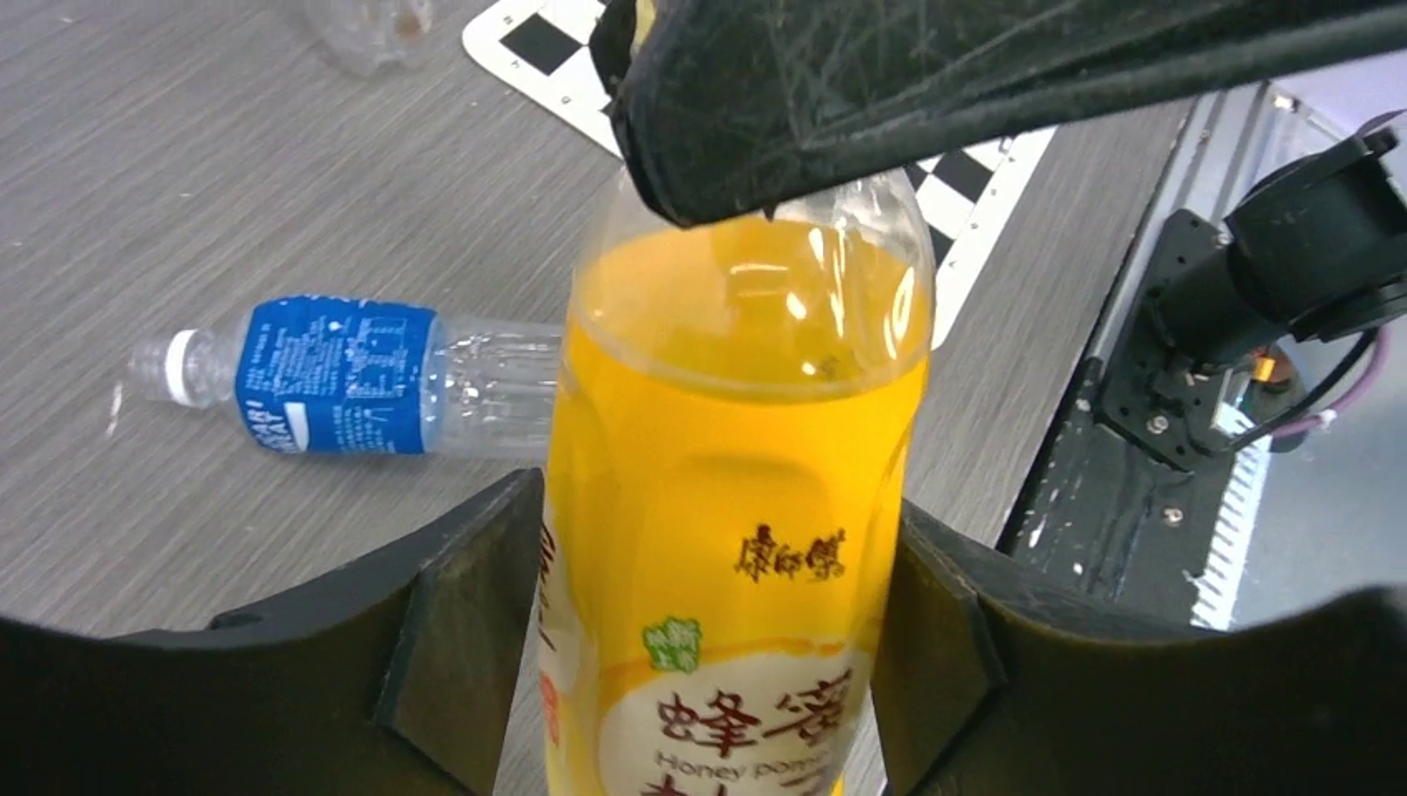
**Question:** How much jaw opening does the blue label require? Measure in centimetres. A rough figure will do.
**Answer:** 7 centimeters

**Question:** How far is the blue label near 329,373 away from the yellow bottle near 749,322? Measure in centimetres. A rough figure will do.
**Answer:** 25 centimeters

**Question:** For this photo, is the blue label or the yellow bottle closer to the camera?
**Answer:** the yellow bottle

